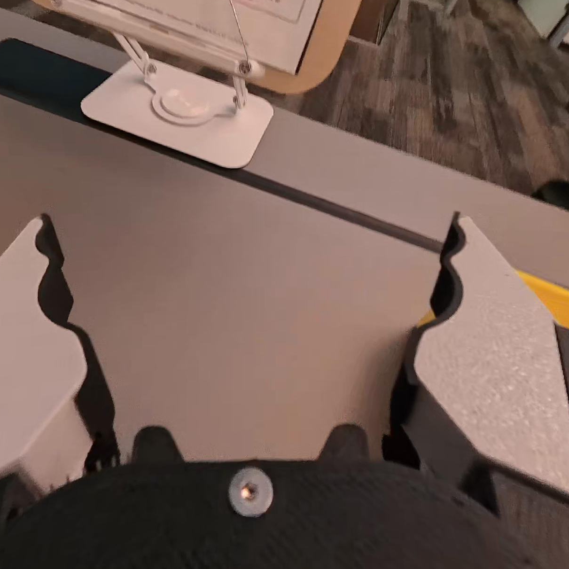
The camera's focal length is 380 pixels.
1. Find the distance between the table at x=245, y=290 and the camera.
14.4 inches from the camera.
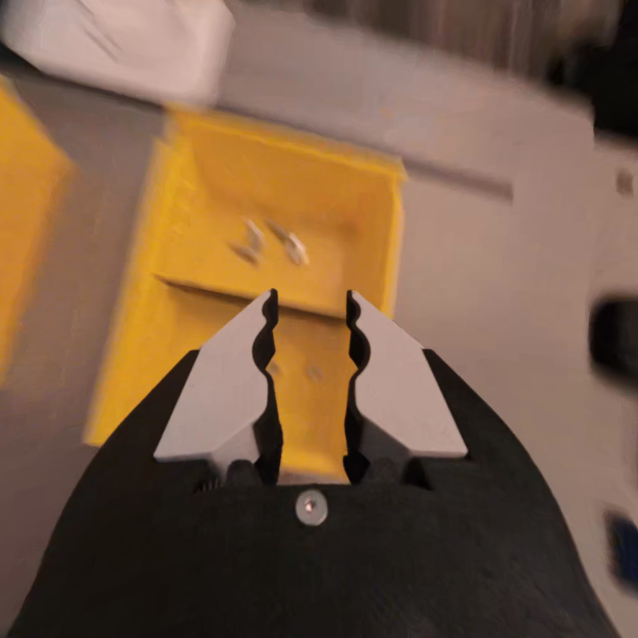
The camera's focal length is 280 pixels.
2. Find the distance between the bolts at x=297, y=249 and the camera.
13.5 inches from the camera.
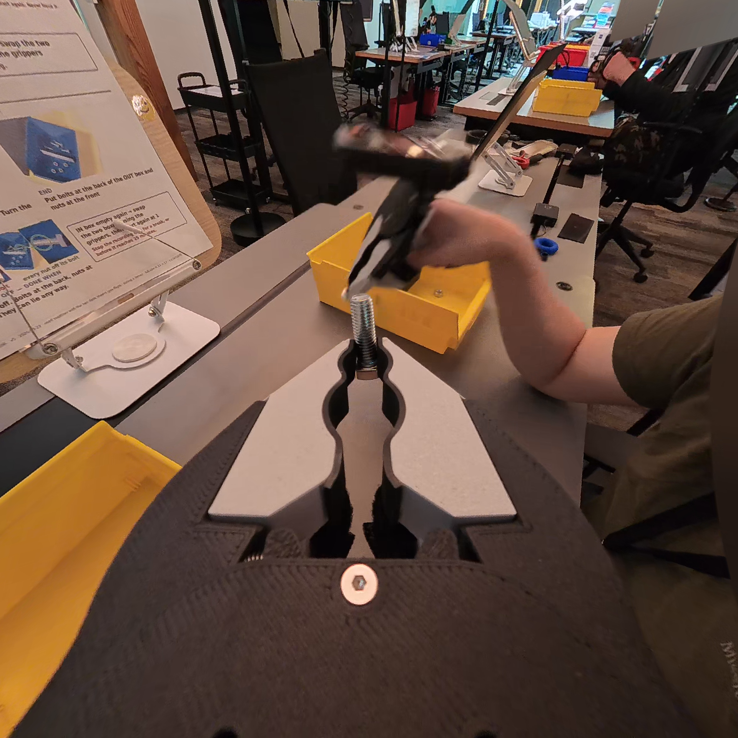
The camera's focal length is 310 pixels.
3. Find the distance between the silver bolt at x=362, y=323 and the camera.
5.2 inches from the camera.
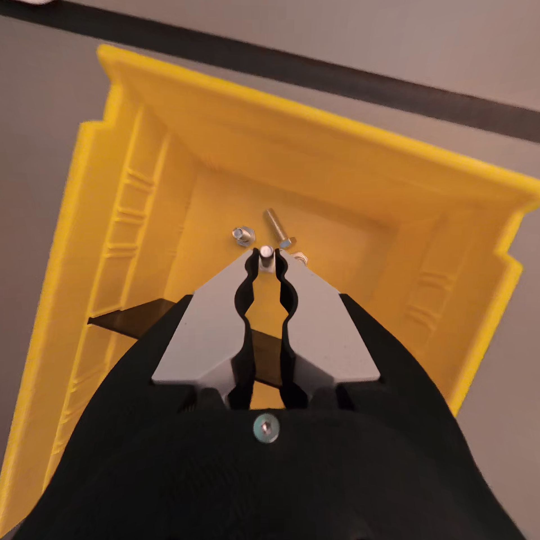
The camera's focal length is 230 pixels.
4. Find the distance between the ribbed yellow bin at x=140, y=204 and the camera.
6.1 inches from the camera.
